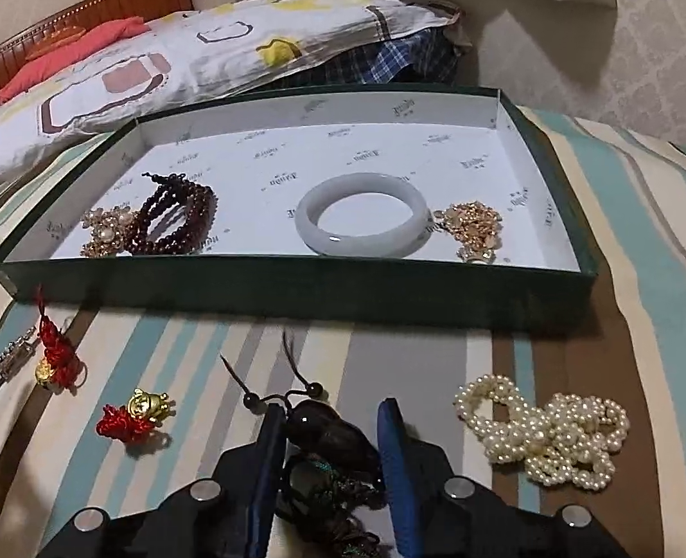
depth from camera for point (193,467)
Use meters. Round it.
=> About 0.12 meters.
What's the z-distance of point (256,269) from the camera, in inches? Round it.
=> About 6 inches.
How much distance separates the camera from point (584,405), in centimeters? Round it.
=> About 11 centimeters.
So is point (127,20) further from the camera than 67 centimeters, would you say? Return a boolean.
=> True
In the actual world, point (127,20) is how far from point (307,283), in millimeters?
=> About 2350 millimeters.
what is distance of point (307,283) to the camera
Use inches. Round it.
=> About 6 inches.
